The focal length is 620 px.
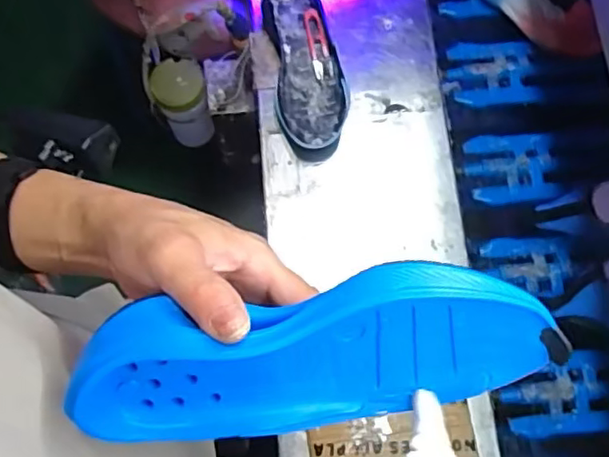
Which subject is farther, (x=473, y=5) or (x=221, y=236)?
(x=473, y=5)

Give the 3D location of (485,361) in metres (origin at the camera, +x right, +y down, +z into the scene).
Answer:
(0.093, 0.068, 0.319)

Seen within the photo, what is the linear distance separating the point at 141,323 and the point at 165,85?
651 millimetres

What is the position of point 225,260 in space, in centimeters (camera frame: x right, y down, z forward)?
(-4.3, 1.7, 33.9)

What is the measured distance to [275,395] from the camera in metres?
0.333

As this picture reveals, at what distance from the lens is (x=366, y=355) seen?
32.3 centimetres

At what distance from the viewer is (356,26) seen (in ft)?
2.819

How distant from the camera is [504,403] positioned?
0.735 metres

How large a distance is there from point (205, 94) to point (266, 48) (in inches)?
4.63

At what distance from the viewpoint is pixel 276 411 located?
33.4 cm

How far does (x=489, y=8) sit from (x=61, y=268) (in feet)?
2.420

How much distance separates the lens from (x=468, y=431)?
2.215 ft

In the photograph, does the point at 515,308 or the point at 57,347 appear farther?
the point at 57,347

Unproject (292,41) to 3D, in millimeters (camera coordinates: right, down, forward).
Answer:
(-16, -248, 826)

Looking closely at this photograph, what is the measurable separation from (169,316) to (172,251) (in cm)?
3.2

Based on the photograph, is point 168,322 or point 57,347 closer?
point 168,322

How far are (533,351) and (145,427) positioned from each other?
20.4 centimetres

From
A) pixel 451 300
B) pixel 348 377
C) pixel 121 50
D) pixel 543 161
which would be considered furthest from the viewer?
pixel 121 50

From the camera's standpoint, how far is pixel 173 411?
331 millimetres

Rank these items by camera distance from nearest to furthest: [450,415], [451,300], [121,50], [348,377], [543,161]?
[451,300], [348,377], [450,415], [543,161], [121,50]

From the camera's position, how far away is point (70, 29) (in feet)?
5.981

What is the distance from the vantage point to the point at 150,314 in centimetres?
30.6

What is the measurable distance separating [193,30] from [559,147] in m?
0.645
